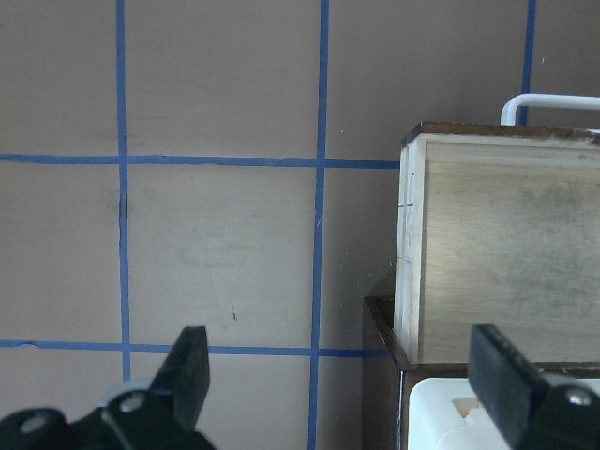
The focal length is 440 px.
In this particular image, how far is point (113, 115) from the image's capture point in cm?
52.4

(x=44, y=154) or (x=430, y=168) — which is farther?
(x=44, y=154)

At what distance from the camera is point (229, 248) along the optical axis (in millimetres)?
539

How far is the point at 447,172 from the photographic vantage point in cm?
41.6

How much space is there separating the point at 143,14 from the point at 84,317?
1.231 ft

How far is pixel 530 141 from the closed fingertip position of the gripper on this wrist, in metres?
0.28

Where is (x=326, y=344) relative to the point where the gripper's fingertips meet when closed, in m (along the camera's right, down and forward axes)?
(0.012, 0.113, 0.390)

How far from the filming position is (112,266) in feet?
1.78

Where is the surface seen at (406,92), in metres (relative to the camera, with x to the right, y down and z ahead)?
(0.117, -0.155, 0.518)

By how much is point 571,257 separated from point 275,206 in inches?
12.49

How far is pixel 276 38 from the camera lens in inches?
20.24

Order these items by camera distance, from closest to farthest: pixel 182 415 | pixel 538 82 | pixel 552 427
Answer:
pixel 552 427 → pixel 182 415 → pixel 538 82

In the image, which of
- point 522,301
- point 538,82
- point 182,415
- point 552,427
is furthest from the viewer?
point 538,82

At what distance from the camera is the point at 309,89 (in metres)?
0.52

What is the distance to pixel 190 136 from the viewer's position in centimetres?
52.6

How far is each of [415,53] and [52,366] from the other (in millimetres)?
592

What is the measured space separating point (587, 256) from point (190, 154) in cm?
43.7

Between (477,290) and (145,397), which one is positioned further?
(477,290)

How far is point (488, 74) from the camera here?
0.52 meters

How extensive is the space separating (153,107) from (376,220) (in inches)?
11.83

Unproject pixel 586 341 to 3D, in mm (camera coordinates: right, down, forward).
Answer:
(264, 112, 414)

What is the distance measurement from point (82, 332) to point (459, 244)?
0.46m

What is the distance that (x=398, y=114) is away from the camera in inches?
20.52

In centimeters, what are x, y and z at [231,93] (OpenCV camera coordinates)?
(-9.1, -15.5, 52.1)

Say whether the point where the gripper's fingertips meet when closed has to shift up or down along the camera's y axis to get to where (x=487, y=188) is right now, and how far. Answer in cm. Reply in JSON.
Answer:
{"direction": "up", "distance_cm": 7.2}

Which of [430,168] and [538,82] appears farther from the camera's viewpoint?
[538,82]

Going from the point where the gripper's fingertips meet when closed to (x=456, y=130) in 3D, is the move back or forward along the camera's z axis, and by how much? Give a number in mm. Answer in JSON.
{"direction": "forward", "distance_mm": 188}
